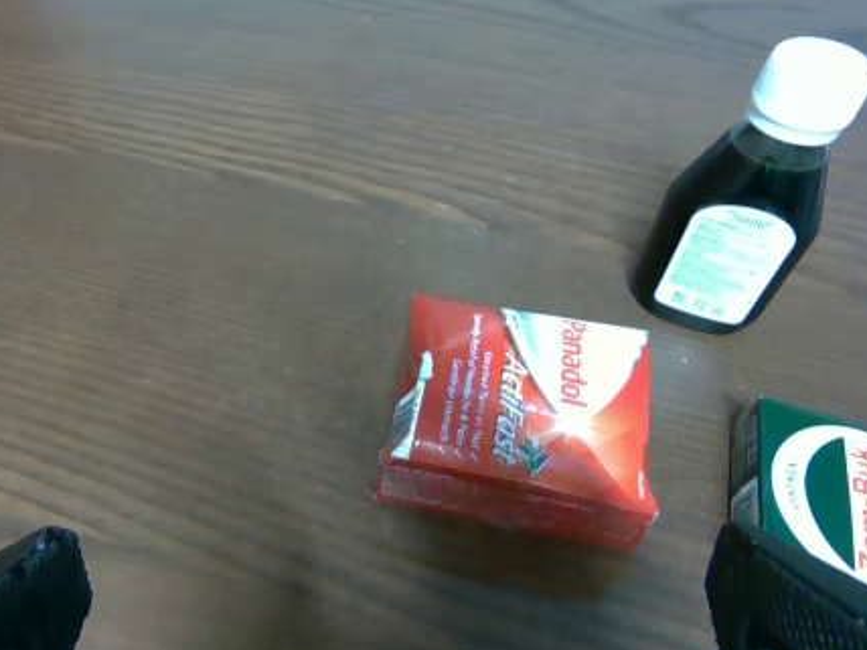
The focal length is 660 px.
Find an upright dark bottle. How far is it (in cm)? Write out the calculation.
Position in the image: (746, 203)
Edge pixels: (685, 326), (828, 40)
Size in pixels = √((828 − 685)² + (326 − 40)²) = 320 px
True size ≈ 11.2 cm
Depth = focal length × true size / size in pixels = 660 × 11.2 / 320 = 23.1 cm
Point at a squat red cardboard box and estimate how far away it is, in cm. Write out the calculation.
Position in the image: (523, 428)
Edge pixels: (399, 393), (650, 444)
Size in pixels = √((650 − 399)² + (444 − 393)²) = 256 px
True size ≈ 8.0 cm
Depth = focal length × true size / size in pixels = 660 × 8.0 / 256 = 20.6 cm
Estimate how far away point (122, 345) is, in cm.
26.4
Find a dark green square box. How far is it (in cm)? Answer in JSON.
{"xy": [863, 513], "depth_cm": 19.5}
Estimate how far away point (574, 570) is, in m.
0.21
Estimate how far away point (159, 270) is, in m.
0.29
